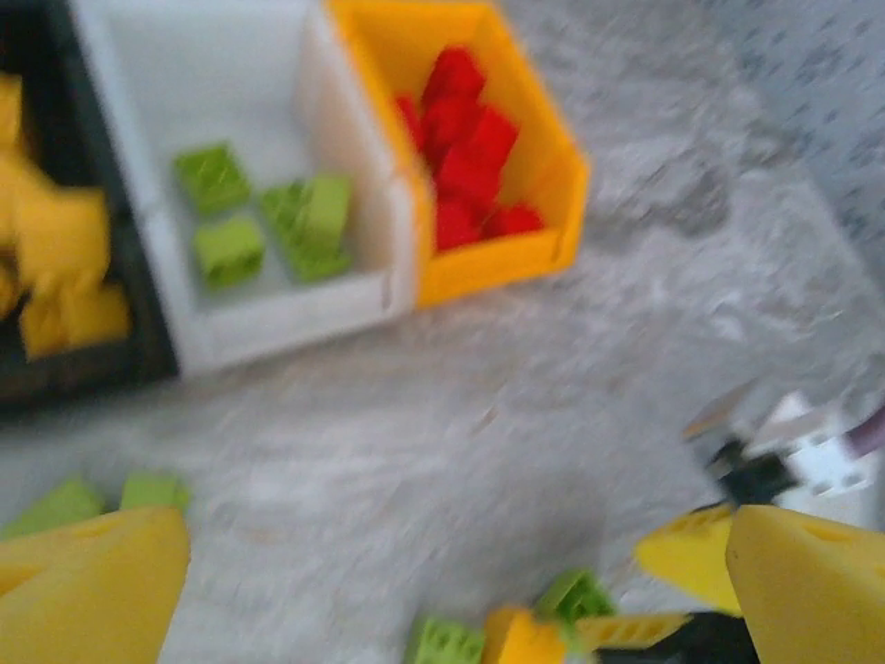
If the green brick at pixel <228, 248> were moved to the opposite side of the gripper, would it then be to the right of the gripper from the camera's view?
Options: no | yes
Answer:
yes
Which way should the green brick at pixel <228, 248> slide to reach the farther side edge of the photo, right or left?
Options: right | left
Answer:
right
